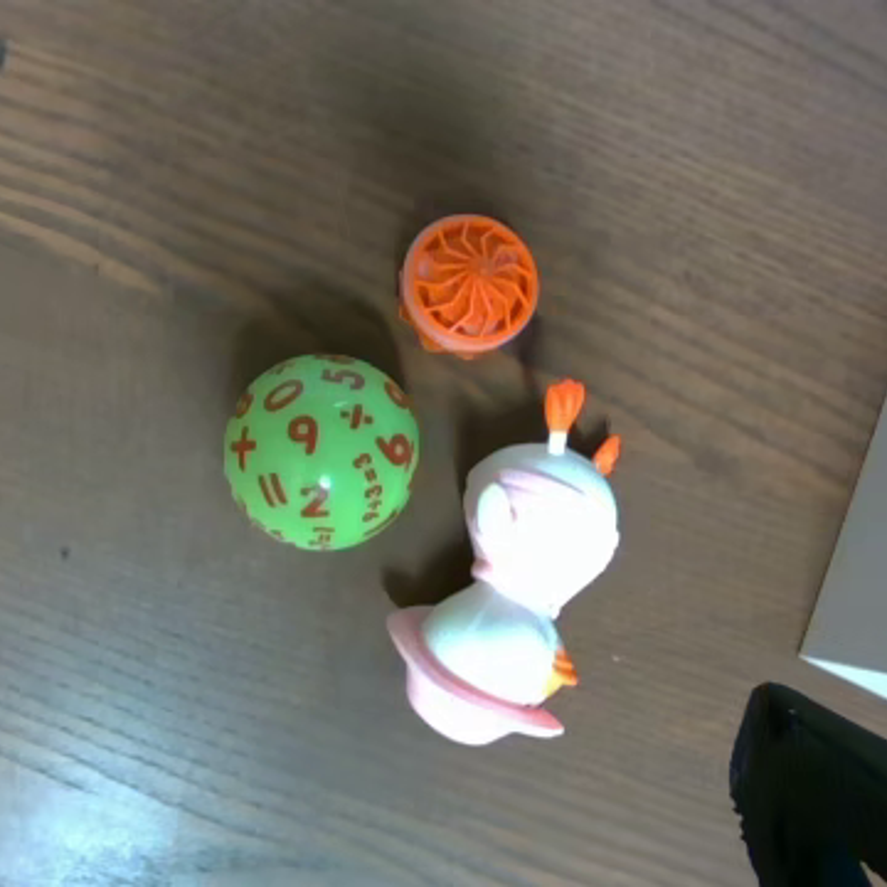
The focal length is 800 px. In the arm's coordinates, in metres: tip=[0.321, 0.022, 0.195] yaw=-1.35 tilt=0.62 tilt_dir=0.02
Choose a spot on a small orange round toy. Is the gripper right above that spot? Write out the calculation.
Small orange round toy: at (469, 272)
Spot straight below the gripper: (256, 616)
Error right in the picture: about 0.073 m
Error up in the picture: about 0.127 m
Picture right, in the arm's axes = (cos(yaw), sin(yaw)) = (cos(-1.35), sin(-1.35)) = (0.219, -0.976)
Picture up, in the arm's axes = (-sin(yaw), cos(yaw)) = (0.976, 0.219)
Move = error right * picture right + error up * picture up = 0.073 * (0.219, -0.976) + 0.127 * (0.976, 0.219) = (0.140, -0.043) m
New position = tip + move = (0.321, 0.022) + (0.140, -0.043) = (0.461, -0.021) m
Length of the move = sqrt(0.140^2 + (-0.043)^2) = 0.146 m
Lined up (within 0.02 m)? 0.146 >= 0.02, so no
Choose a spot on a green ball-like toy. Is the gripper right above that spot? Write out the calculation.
Green ball-like toy: at (321, 429)
Spot straight below the gripper: (256, 616)
Error right in the picture: about 0.014 m
Error up in the picture: about 0.059 m
Picture right, in the arm's axes = (cos(yaw), sin(yaw)) = (cos(-1.35), sin(-1.35)) = (0.219, -0.976)
Picture up, in the arm's axes = (-sin(yaw), cos(yaw)) = (0.976, 0.219)
Move = error right * picture right + error up * picture up = 0.014 * (0.219, -0.976) + 0.059 * (0.976, 0.219) = (0.061, -0.001) m
New position = tip + move = (0.321, 0.022) + (0.061, -0.001) = (0.382, 0.021) m
Length of the move = sqrt(0.061^2 + (-0.001)^2) = 0.061 m
Lined up (within 0.02 m)? 0.061 >= 0.02, so no
